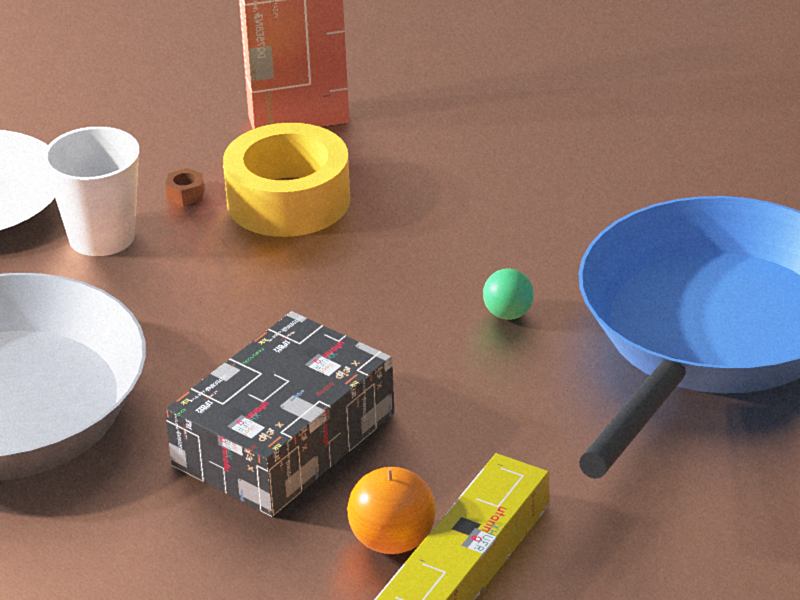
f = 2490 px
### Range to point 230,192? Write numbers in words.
two hundred twenty-two centimetres

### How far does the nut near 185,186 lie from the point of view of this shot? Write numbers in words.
two hundred twenty-five centimetres

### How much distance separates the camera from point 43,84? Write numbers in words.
two hundred forty-three centimetres

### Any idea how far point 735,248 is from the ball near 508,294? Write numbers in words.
twenty-two centimetres

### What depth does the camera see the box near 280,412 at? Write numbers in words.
one hundred ninety-two centimetres

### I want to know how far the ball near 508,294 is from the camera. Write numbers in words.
two hundred eight centimetres

